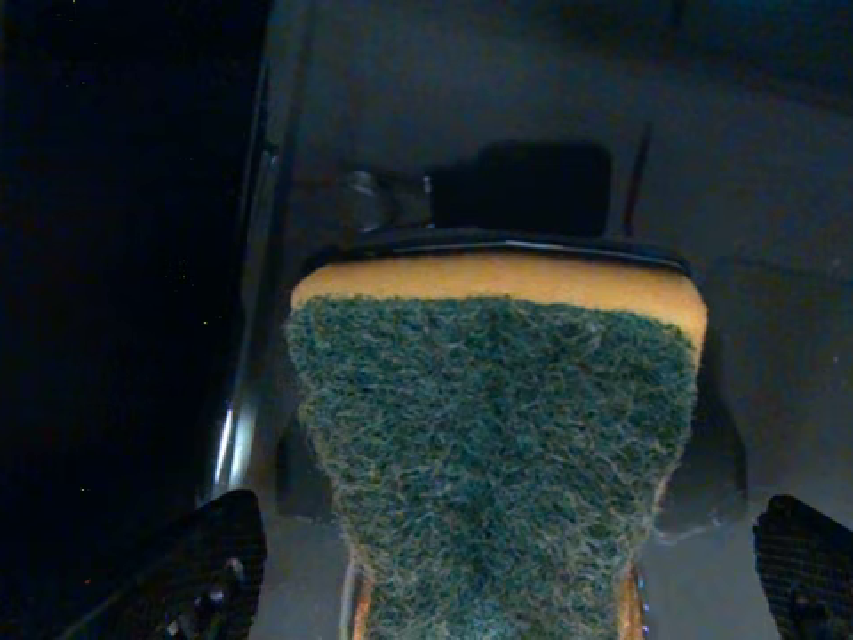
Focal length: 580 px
gripper tip distance to the sponge: 0.03 m
